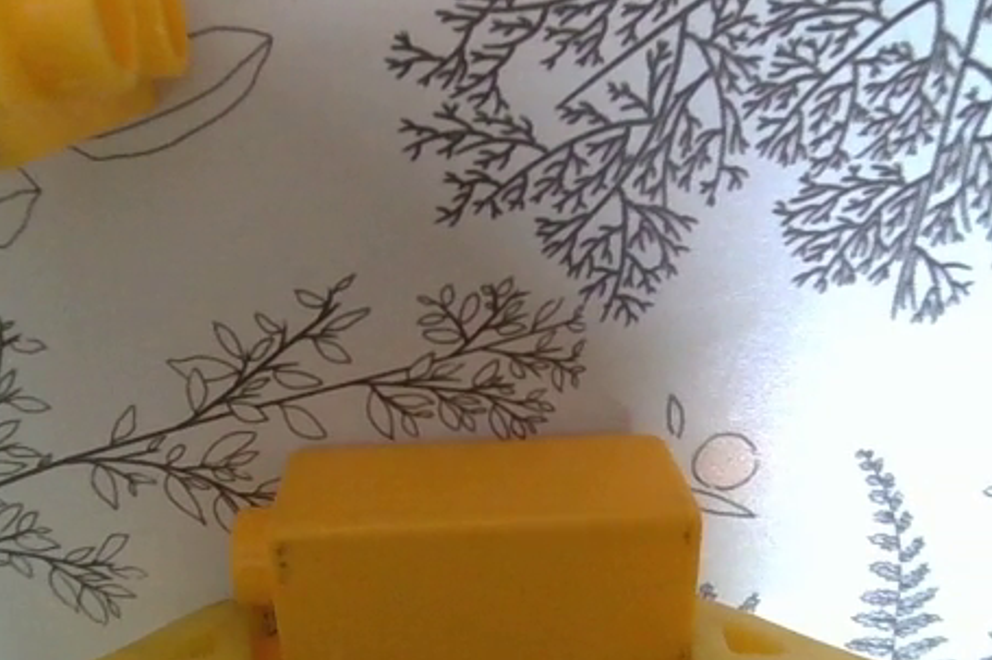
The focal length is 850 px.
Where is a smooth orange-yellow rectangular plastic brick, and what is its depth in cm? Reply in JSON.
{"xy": [482, 602], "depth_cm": 7.7}
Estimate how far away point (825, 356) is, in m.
0.09
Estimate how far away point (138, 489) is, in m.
0.09
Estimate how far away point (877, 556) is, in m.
0.10
